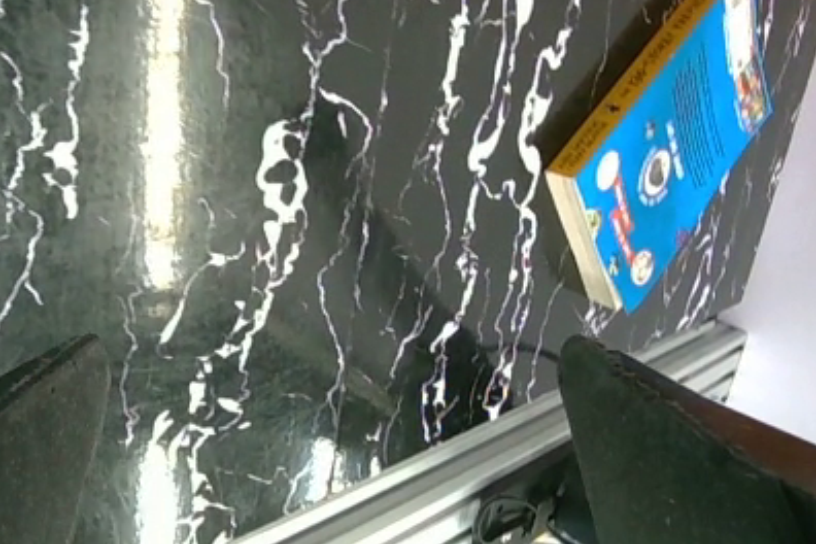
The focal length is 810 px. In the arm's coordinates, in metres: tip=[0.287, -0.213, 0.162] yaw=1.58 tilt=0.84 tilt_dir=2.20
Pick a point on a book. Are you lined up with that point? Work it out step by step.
Book: pixel (641, 172)
Going straight down, the gripper lands at: (15, 151)
Error right in the image ≈ 0.361 m
Error up in the image ≈ -0.078 m
Image right, in the arm's axes = (cos(yaw), sin(yaw)) = (cos(1.58), sin(1.58)) = (-0.009, 1.000)
Image up, in the arm's axes = (-sin(yaw), cos(yaw)) = (-1.000, -0.009)
Move = error right * image right + error up * image up = 0.361 * (-0.009, 1.000) + (-0.078) * (-1.000, -0.009) = (0.075, 0.362) m
New position = tip + move = (0.287, -0.213) + (0.075, 0.362) = (0.362, 0.149) m
Length of the move = sqrt(0.075^2 + 0.362^2) = 0.370 m
Lined up (within 0.02 m)? 0.370 >= 0.02, so no
